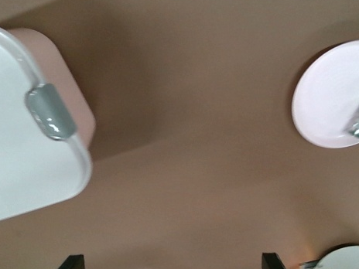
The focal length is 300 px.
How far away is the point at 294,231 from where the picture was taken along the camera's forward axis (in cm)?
63.9

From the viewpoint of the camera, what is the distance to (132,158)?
0.561m

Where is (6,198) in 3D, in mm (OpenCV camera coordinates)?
(-233, 87, 409)

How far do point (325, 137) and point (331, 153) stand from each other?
47 mm

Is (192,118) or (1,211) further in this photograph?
(192,118)

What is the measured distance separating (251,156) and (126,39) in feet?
0.974

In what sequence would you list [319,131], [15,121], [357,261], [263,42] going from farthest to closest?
1. [357,261]
2. [319,131]
3. [263,42]
4. [15,121]

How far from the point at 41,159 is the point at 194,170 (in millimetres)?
280

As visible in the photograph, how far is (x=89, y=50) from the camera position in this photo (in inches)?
18.65

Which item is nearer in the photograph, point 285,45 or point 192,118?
point 285,45

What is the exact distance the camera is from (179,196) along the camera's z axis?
60.0 cm

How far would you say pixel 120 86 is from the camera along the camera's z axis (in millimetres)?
499

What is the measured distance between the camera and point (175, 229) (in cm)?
64.0

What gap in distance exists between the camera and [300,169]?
1.855 ft

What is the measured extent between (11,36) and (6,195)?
0.688 ft

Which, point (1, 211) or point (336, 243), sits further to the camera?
point (336, 243)

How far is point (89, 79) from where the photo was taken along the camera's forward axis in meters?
0.494

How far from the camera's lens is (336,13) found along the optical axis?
0.441 metres

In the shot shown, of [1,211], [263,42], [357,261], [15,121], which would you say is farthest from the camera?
[357,261]

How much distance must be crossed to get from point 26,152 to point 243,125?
13.42 inches

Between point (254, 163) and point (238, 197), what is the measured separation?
8.5cm

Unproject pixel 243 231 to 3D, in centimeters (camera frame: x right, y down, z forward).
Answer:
(14.2, 21.3, 64.1)

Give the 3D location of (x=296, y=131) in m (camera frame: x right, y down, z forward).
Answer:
(0.209, -0.005, 0.529)
